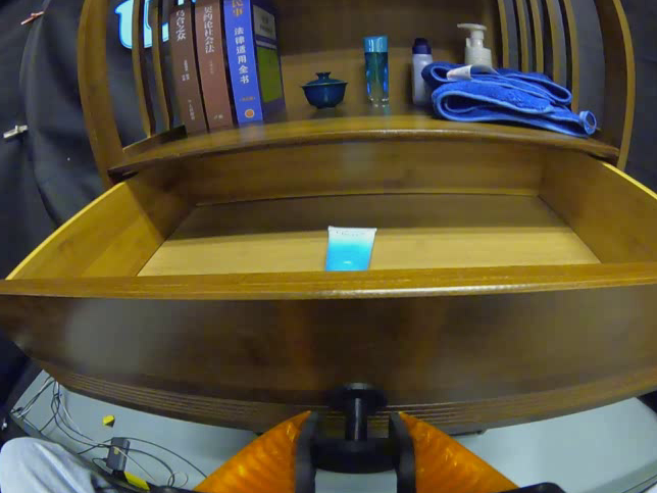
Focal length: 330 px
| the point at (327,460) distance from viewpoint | 9.3 centimeters |
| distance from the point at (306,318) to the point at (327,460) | 5.9 centimeters |
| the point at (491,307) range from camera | 9.7 centimeters |
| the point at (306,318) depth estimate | 10.7 centimeters |
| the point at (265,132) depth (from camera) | 31.5 centimeters |
